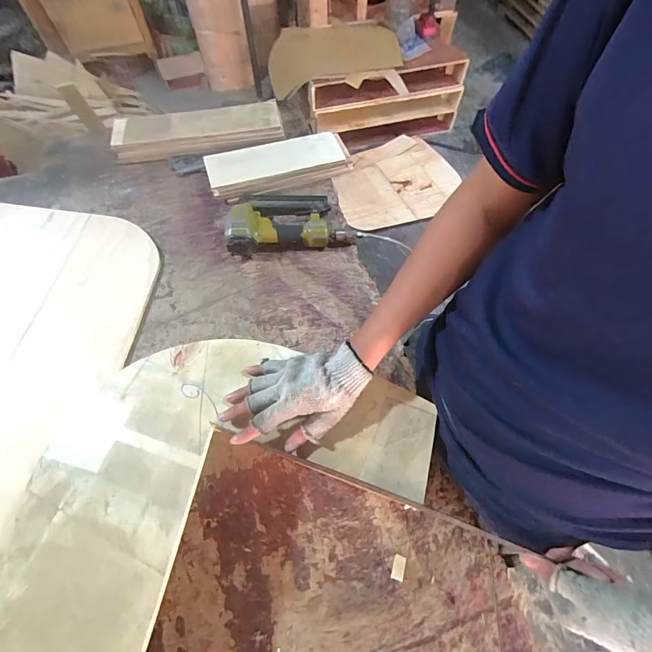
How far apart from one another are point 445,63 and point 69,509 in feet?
6.833

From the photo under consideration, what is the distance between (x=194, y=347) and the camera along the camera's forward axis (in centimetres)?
53.4

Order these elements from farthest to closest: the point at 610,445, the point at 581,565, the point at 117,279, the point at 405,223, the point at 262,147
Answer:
1. the point at 405,223
2. the point at 262,147
3. the point at 117,279
4. the point at 581,565
5. the point at 610,445

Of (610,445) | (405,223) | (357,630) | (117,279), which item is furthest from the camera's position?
(405,223)

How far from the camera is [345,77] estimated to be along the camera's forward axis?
1.604 metres

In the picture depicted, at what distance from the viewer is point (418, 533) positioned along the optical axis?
521 millimetres

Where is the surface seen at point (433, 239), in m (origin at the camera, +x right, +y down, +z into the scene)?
(0.125, -0.101, 0.421)

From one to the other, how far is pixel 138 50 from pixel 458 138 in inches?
73.91

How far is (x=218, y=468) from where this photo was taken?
0.562m

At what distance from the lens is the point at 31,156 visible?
4.548ft

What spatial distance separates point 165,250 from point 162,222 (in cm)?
8.1

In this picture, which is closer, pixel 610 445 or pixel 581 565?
pixel 610 445

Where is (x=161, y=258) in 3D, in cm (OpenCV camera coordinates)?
(-33.5, -13.9, 74.1)

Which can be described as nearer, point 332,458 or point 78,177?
point 332,458

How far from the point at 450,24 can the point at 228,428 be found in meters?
2.135

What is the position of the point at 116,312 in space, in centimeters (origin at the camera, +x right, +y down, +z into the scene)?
(-39.1, -2.6, 67.8)

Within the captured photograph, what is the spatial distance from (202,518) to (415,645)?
12.95 inches

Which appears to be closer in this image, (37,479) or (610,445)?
(610,445)

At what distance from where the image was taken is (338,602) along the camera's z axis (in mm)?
484

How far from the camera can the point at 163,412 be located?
0.488 m

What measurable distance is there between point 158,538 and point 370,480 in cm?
25.6

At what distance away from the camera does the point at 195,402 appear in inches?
19.52

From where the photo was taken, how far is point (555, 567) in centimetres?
39.6
